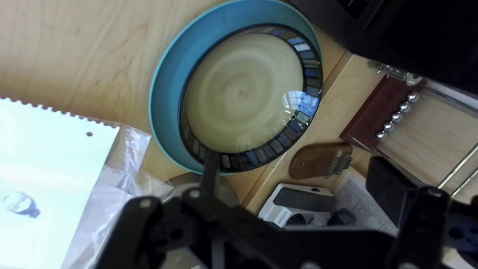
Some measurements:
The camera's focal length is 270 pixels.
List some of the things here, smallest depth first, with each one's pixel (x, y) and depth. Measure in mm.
white notebook paper: [51, 162], 292 mm
blue bowl: [173, 71], 324 mm
clear plastic bag: [115, 185], 342 mm
clear plastic bag: [145, 184], 370 mm
white electronic device: [288, 204], 537 mm

